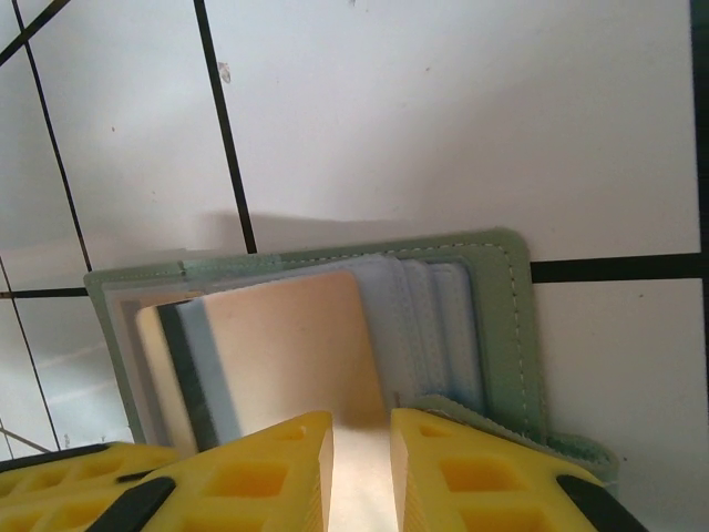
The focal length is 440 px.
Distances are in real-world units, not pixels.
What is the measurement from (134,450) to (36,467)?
2.4cm

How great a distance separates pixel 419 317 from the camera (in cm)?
9.2

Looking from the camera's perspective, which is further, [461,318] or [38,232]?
[38,232]

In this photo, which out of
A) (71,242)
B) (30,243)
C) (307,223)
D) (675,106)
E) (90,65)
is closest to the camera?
(675,106)

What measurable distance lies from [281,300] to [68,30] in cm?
12.8

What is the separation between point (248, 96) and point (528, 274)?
7.8 cm

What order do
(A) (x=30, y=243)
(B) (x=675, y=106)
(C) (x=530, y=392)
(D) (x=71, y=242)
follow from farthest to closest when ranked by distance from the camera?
(A) (x=30, y=243) > (D) (x=71, y=242) > (C) (x=530, y=392) > (B) (x=675, y=106)

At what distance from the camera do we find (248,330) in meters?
0.103

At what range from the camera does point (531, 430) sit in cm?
8.5

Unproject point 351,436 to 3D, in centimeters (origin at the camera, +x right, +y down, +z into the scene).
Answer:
(-0.1, 3.9, 10.2)

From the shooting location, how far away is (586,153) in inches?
2.77

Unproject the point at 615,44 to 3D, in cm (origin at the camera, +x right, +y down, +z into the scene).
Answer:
(3.9, -3.4, 6.5)

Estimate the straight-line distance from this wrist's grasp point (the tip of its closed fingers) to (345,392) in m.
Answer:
0.010

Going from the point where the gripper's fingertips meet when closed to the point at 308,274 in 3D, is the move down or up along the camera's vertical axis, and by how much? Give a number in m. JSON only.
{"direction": "up", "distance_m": 0.034}

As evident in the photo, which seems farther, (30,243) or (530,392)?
(30,243)

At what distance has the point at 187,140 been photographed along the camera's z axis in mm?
125

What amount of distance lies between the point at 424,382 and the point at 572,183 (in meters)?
0.048

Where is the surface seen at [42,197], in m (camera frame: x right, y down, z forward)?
(-0.135, -0.032, 0.188)

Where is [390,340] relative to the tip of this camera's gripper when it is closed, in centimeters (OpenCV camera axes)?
(0.6, -1.9, 0.1)

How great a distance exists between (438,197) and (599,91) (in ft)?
0.105

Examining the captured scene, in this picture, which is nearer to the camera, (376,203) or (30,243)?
(376,203)

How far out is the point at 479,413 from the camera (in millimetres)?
89

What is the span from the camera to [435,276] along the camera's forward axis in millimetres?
90

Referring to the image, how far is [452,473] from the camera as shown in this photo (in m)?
0.070

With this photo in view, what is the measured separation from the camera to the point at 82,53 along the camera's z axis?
0.475 feet

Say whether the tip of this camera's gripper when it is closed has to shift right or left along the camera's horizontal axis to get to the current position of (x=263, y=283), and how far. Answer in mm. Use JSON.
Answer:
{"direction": "left", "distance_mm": 23}
